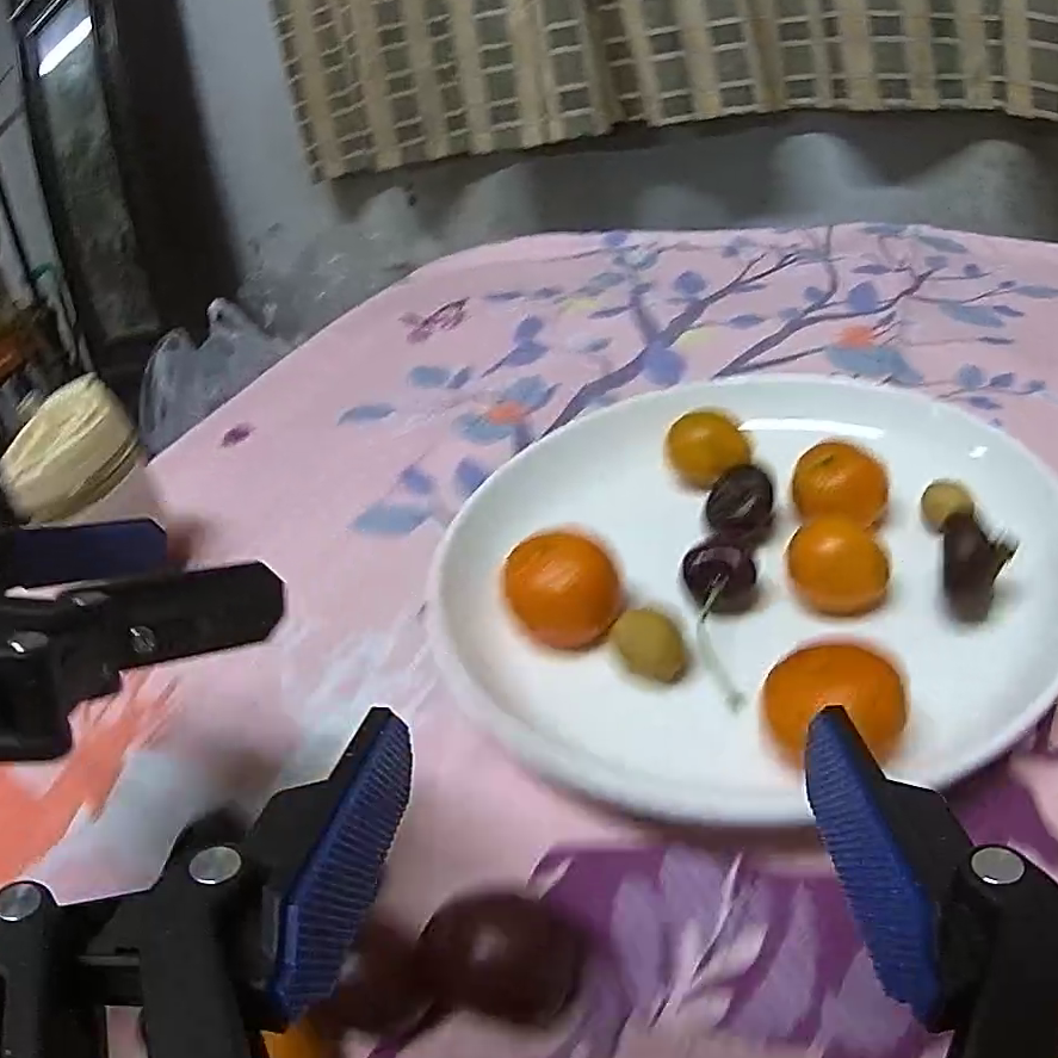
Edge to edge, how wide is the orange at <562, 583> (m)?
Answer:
0.043 meters.
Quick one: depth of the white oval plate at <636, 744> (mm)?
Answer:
236 millimeters.
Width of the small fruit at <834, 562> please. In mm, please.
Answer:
37 millimeters.
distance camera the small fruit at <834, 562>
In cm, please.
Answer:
25.2 centimeters.
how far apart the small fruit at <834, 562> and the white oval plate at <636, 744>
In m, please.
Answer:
0.094 meters.
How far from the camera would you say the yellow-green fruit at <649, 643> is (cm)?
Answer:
24.3 centimeters.
